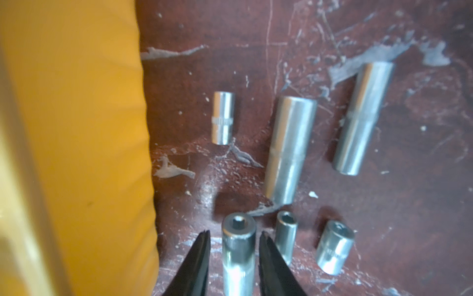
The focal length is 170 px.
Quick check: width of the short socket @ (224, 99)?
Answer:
1.1 centimeters
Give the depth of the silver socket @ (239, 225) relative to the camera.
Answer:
9.6 centimeters
